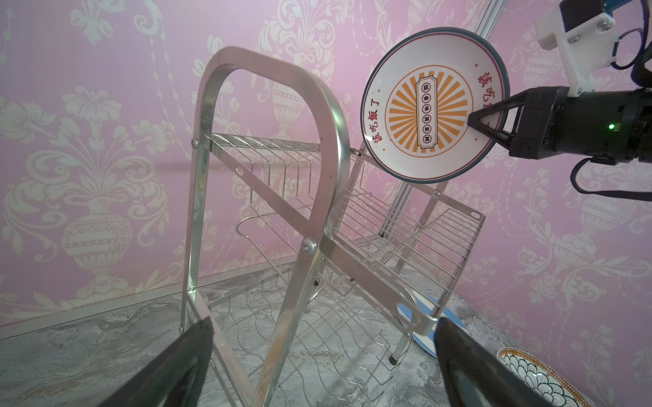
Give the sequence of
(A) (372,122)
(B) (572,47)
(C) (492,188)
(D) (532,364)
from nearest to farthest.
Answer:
(B) (572,47)
(A) (372,122)
(D) (532,364)
(C) (492,188)

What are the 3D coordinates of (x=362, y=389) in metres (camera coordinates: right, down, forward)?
(0.068, 0.310, 0.398)

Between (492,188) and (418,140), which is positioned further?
(492,188)

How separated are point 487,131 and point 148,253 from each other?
0.575 m

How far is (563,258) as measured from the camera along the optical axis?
621mm

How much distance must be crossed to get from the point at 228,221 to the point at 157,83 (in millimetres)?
261

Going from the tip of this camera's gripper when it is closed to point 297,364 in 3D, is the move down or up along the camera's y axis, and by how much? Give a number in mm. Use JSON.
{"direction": "down", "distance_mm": 222}

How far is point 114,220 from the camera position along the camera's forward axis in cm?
36.1

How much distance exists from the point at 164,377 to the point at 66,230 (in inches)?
16.49

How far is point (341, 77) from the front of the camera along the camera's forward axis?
50.0 centimetres

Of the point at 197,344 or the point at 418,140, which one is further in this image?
the point at 418,140

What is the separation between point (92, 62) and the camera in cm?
27.2

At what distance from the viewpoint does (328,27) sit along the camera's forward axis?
1.407ft

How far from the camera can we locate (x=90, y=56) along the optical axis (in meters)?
0.268

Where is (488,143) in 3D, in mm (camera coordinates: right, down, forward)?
(221, -71, 307)

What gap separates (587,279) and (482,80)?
2.141 feet

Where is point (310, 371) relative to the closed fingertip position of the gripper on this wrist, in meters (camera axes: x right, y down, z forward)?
(-0.023, 0.231, 0.303)

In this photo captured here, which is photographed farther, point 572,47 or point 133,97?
point 133,97

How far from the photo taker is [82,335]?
1.108ft

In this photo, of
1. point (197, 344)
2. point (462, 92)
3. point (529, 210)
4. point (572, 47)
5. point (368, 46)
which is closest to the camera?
point (197, 344)

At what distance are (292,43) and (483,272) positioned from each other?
83.7 centimetres

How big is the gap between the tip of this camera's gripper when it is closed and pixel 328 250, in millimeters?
52

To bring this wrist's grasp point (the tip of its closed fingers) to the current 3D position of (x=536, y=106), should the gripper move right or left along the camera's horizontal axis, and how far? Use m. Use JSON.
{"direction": "right", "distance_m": 0.212}

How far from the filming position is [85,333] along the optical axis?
0.342 meters

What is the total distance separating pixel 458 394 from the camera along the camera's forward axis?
3.20 inches

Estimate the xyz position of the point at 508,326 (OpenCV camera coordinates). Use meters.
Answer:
(0.578, 0.370, 0.712)

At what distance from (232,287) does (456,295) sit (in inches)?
27.22
